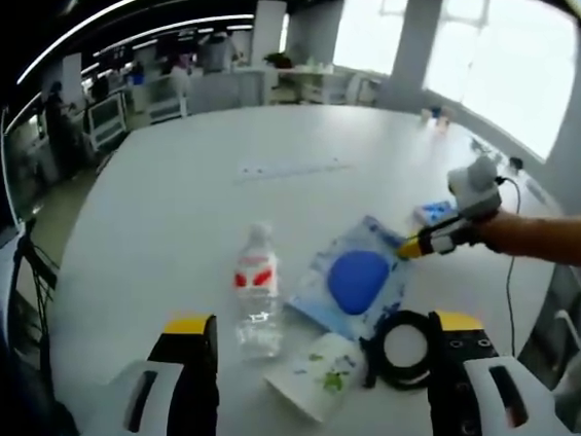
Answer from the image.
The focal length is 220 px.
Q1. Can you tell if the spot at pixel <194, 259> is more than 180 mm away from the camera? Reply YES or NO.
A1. YES

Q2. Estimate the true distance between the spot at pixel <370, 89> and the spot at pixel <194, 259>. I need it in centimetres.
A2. 303.0 cm

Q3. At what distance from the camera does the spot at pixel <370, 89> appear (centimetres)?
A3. 243.7 cm

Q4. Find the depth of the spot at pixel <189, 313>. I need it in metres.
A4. 0.243 m

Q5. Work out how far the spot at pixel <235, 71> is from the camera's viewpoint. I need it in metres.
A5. 1.047 m

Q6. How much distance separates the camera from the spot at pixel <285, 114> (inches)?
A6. 32.4 in

